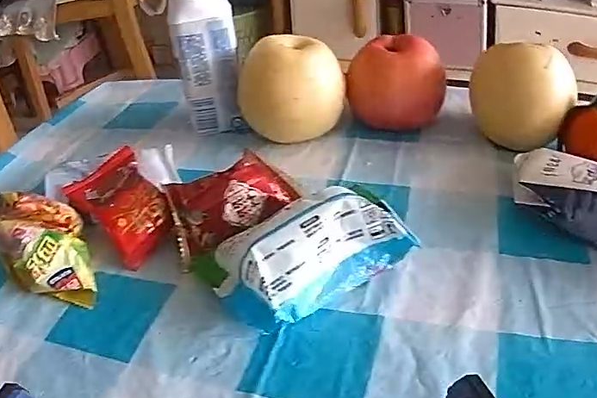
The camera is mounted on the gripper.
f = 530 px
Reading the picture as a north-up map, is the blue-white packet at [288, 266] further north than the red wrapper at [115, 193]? no
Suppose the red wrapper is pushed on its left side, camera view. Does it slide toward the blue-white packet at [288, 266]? yes
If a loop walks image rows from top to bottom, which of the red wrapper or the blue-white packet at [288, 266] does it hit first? the red wrapper
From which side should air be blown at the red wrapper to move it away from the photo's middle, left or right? right
